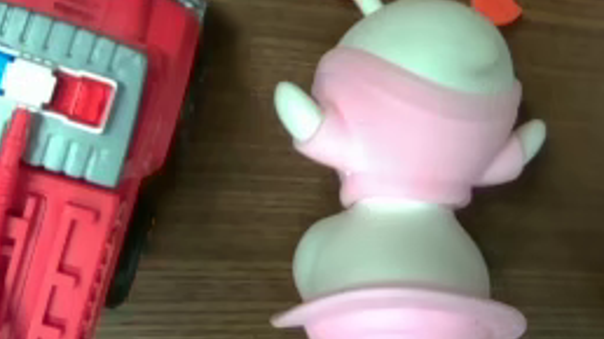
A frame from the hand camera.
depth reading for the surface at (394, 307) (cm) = 18
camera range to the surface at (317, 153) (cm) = 19
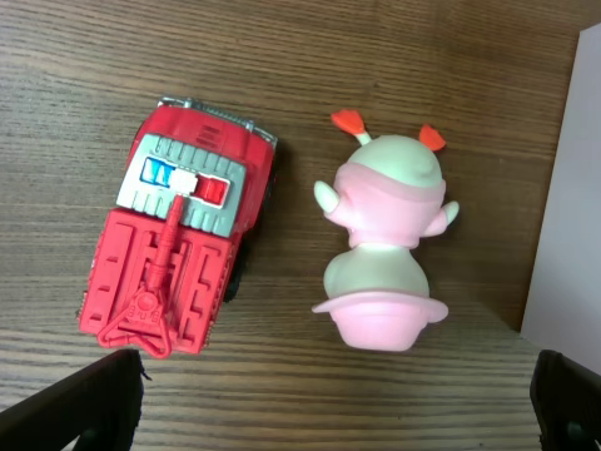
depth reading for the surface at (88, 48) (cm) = 20
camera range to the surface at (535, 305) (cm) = 23
